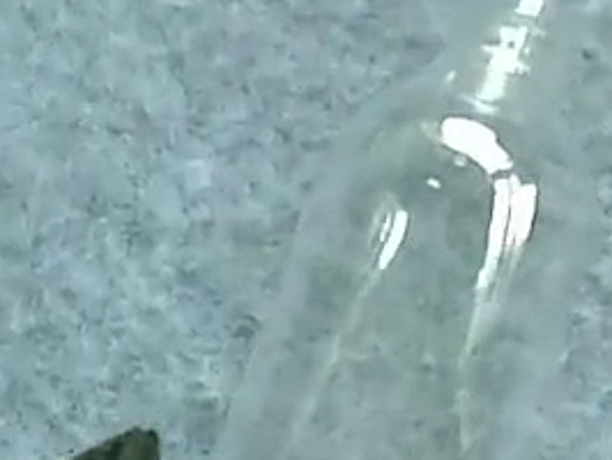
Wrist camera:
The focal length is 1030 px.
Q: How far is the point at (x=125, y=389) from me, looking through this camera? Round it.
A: In this image, the depth of the point at (x=125, y=389) is roughly 18 centimetres.
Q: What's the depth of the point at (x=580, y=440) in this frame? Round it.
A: The z-distance from the camera to the point at (x=580, y=440) is 17 centimetres.
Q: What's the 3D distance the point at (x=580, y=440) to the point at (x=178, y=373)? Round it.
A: A straight line from the point at (x=580, y=440) to the point at (x=178, y=373) would be 7 centimetres long.
